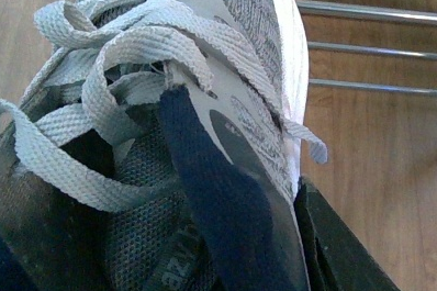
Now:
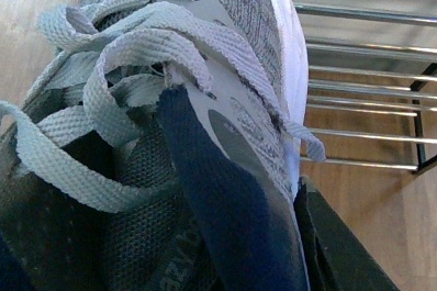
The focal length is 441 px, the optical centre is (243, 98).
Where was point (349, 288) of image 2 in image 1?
on the gripper
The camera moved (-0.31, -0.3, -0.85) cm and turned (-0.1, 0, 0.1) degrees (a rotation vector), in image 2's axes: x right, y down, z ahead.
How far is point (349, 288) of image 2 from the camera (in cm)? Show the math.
Same point in image 1: it moves with the camera, so can't triangulate
Depth by eye ~ 6.5 cm
